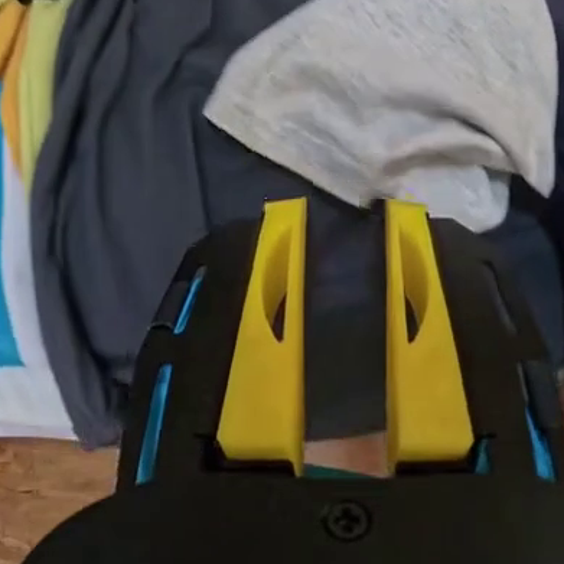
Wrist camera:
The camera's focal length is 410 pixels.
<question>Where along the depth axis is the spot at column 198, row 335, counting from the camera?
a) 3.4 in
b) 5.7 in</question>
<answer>a</answer>
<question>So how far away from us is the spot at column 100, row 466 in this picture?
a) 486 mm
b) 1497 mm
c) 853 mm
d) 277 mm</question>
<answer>c</answer>
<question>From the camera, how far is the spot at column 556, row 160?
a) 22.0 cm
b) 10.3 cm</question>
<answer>a</answer>
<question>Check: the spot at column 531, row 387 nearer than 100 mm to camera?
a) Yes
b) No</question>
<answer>a</answer>
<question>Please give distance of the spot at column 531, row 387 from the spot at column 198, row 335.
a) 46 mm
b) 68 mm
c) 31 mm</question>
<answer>b</answer>
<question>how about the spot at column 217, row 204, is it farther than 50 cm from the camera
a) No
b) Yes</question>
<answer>a</answer>
